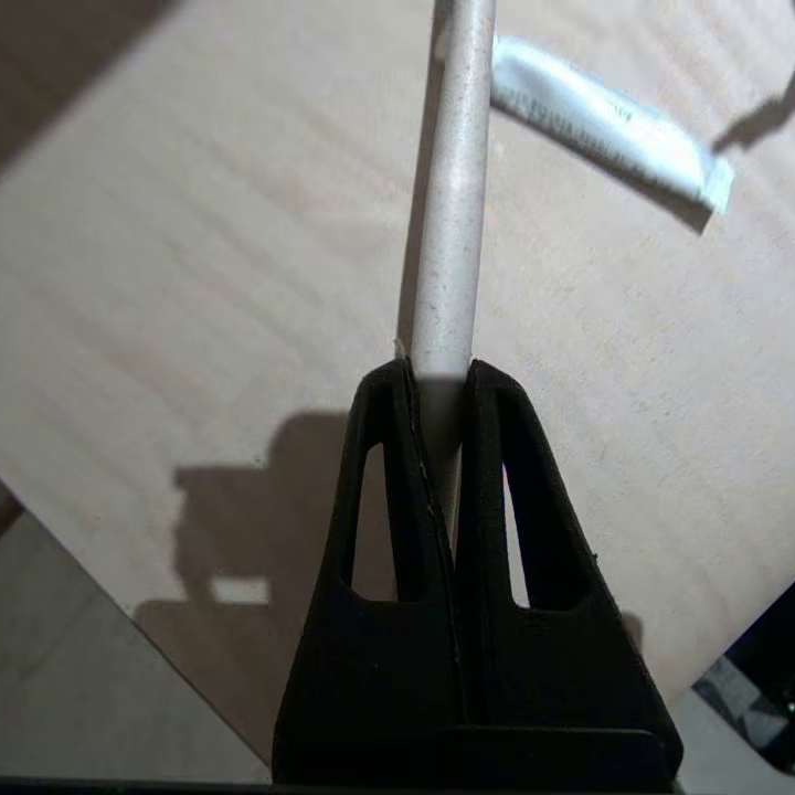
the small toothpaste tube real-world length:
6.1 centimeters
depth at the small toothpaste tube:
15.6 centimeters
